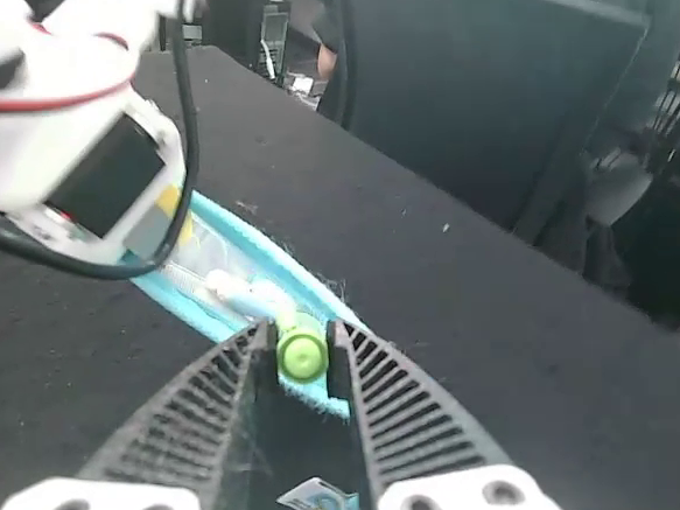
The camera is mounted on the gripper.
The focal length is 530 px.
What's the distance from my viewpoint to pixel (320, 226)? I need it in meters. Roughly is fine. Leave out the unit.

0.43

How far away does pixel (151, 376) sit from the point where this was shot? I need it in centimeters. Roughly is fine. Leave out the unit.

31

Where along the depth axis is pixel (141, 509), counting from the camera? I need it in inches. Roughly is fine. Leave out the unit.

3

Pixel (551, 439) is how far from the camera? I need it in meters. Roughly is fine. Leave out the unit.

0.32

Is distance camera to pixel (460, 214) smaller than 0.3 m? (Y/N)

N.

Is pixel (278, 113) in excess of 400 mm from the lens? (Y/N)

Y.

